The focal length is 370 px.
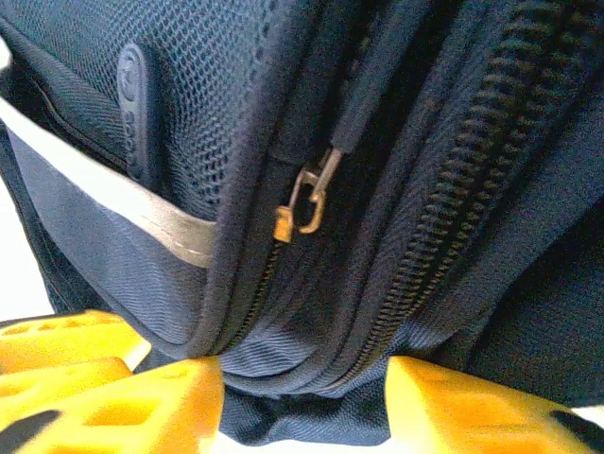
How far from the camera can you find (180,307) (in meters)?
0.095

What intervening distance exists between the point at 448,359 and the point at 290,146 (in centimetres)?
5.9

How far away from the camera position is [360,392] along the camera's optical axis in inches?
4.11

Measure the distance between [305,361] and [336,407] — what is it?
2.9cm

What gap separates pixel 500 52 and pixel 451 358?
0.062 meters

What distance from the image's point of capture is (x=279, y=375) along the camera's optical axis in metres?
0.099

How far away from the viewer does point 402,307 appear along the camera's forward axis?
7.8 cm

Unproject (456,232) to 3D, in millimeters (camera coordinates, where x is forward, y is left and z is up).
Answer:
(69, -29, -1)

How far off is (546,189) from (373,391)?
69 millimetres

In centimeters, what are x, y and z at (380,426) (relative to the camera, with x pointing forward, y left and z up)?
(10.4, -2.2, -5.6)

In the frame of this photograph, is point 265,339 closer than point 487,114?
No

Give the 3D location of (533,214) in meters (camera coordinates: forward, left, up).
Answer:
(0.064, -0.041, 0.002)

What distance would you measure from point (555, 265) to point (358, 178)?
0.142 feet

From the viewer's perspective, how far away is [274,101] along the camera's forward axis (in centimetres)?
6.2

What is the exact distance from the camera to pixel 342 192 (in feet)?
0.236

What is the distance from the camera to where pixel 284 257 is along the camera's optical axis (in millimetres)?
83

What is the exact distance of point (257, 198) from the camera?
7.3 centimetres

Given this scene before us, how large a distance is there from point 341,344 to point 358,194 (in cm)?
3.7

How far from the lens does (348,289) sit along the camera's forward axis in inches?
3.18
